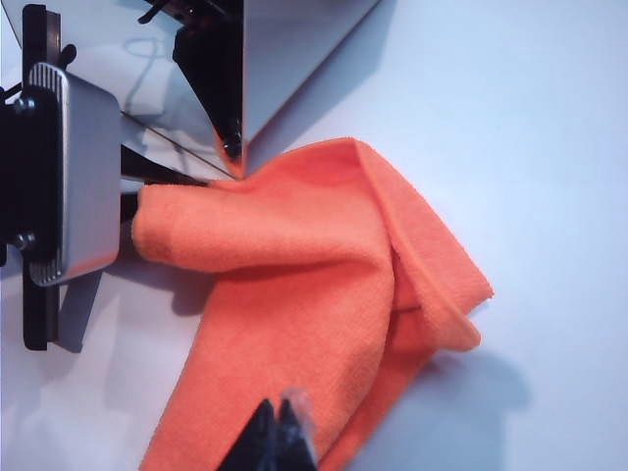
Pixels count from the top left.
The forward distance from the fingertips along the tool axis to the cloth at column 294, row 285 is 0.119 m.
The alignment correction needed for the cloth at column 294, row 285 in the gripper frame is 0.006 m left and 0.060 m down.
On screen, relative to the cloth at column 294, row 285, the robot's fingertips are lower.
